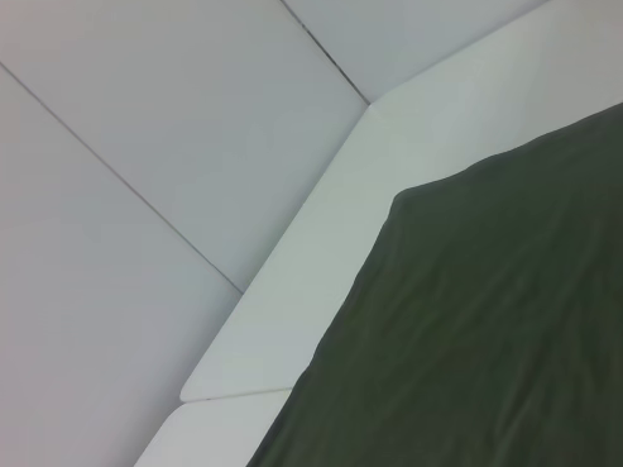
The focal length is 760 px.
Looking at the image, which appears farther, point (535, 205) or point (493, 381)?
point (535, 205)

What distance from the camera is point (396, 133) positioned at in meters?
1.024

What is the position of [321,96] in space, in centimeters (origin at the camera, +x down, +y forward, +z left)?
(-20.5, 115.4, -1.5)

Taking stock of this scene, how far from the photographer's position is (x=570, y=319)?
502 mm

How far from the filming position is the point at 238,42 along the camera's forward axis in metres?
1.076

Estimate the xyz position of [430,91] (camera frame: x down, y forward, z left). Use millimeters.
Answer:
(-192, 1043, -161)

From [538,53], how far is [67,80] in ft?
1.801

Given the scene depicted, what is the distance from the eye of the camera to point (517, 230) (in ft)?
2.063

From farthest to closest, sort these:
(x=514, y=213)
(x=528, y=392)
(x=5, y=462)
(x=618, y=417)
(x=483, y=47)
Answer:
(x=483, y=47)
(x=5, y=462)
(x=514, y=213)
(x=528, y=392)
(x=618, y=417)

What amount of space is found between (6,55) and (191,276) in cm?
33.7

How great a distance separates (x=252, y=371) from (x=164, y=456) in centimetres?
12.7

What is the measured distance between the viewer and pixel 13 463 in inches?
32.21

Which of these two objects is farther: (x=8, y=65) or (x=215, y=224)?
(x=215, y=224)

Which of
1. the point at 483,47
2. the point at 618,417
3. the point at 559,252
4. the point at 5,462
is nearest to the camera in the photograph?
the point at 618,417

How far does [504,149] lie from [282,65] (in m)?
0.459

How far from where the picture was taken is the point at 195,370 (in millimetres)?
929

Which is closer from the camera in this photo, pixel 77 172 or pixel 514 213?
pixel 514 213

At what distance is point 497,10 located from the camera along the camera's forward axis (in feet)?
3.291

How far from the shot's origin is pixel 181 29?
1023 millimetres

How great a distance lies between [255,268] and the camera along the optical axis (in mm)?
1045

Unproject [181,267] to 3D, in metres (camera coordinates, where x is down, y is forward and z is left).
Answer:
(0.044, 0.976, 0.166)

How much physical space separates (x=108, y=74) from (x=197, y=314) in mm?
319

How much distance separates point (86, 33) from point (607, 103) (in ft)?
1.993
